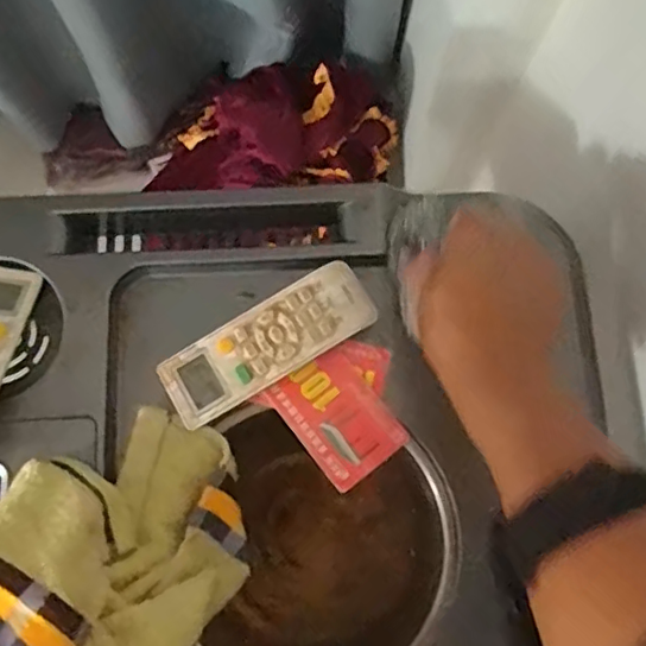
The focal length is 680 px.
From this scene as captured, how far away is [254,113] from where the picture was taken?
75.1cm

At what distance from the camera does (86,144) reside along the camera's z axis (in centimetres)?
96.9

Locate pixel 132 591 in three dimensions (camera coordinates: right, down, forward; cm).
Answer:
(-10.7, 15.1, 38.2)

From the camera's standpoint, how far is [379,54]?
84.3 centimetres

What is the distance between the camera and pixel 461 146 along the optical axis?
0.72 meters

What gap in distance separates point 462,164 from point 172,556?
52.4 centimetres

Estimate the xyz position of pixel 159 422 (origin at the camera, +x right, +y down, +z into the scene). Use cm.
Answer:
(-10.0, 6.1, 41.6)

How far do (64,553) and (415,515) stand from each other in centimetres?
24.0

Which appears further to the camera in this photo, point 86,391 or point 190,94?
point 190,94

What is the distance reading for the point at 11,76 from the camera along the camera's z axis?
99.5 centimetres

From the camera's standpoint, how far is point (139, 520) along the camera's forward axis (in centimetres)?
40.1

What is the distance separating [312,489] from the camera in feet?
1.61

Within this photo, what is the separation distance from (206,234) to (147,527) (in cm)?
19.6

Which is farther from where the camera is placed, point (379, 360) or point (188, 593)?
point (379, 360)

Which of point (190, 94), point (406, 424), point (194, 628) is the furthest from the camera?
point (190, 94)

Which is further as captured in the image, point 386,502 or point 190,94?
point 190,94

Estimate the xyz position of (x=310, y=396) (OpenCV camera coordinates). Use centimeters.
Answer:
(-0.8, 4.5, 42.3)

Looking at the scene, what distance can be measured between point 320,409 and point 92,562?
0.15 m

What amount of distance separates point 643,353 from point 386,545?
21.8cm

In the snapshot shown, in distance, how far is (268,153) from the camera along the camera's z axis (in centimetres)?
75.4

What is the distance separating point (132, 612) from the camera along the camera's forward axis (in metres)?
0.37

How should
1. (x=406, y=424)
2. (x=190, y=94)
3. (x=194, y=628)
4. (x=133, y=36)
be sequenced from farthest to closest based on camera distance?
1. (x=190, y=94)
2. (x=133, y=36)
3. (x=406, y=424)
4. (x=194, y=628)
